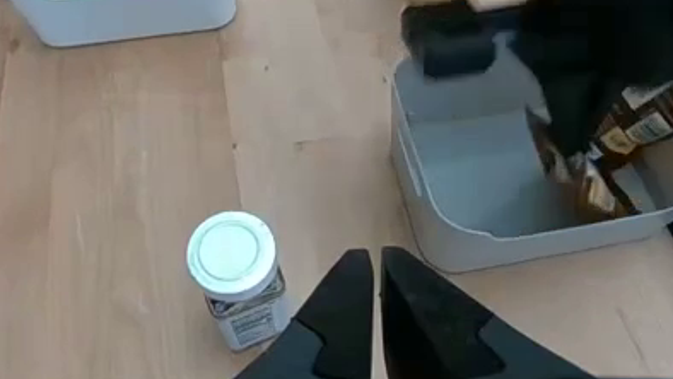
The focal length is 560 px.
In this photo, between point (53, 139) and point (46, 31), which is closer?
point (53, 139)

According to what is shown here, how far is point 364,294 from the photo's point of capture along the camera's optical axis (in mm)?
84

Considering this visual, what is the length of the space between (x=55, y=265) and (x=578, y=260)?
36.4 cm

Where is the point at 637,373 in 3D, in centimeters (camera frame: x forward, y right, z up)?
(35.4, 18.9, -11.5)

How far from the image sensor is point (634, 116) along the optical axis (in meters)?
0.37

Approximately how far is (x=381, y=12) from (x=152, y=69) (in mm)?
212

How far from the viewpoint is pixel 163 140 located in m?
0.43

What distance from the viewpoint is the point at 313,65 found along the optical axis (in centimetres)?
47.4

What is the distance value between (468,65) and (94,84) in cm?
33.5

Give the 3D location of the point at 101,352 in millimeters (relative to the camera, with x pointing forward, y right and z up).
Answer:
(349, -151, -104)

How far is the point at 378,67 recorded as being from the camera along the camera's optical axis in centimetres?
47.5

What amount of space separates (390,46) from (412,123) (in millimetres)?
89

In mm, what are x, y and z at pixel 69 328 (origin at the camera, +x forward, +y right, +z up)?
(357, -176, -91)

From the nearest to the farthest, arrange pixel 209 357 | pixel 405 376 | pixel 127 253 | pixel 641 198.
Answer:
pixel 405 376 < pixel 209 357 < pixel 127 253 < pixel 641 198

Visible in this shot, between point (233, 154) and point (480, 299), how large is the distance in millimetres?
210

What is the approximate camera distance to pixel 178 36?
0.49m

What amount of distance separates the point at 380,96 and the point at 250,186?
0.13 m

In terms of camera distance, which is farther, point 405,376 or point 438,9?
point 438,9

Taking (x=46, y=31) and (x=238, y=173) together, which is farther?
(x=46, y=31)

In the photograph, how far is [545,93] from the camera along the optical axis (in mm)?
297

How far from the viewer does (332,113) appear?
0.45 m

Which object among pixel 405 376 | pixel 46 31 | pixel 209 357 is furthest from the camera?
pixel 46 31

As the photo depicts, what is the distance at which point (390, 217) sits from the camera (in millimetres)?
403
